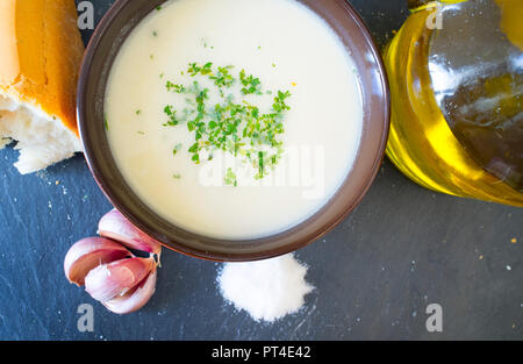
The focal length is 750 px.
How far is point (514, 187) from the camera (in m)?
0.331
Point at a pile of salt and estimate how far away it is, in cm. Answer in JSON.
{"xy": [265, 286], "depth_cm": 37.8}
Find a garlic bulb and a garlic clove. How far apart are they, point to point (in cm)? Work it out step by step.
Garlic bulb: pixel (115, 264), depth ≈ 36.1 cm
Garlic clove: pixel (116, 277), depth ≈ 35.8 cm
Difference in the image plane ≈ 0.6 cm
Depth difference = 36.1 - 35.8 = 0.3 cm
Total distance = √(difference in the image plane² + depth difference²) = √(0.6² + 0.3²) = 0.7 cm
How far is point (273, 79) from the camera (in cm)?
33.5
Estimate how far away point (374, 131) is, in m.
0.334
